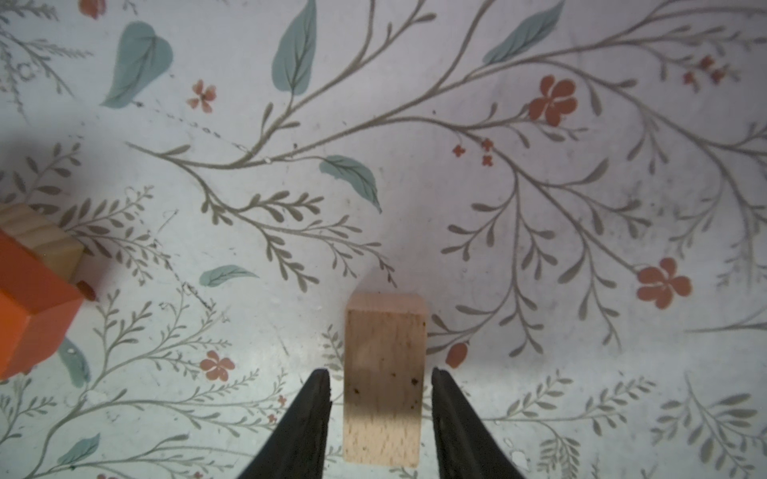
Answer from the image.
Relative to the plain tan wood block at x=384, y=351, which way is the grooved tan block at x=65, y=248 in the photo: right or left?
left

Image question: is the grooved tan block at x=65, y=248 up or down from the plain tan wood block at x=384, y=351?
up

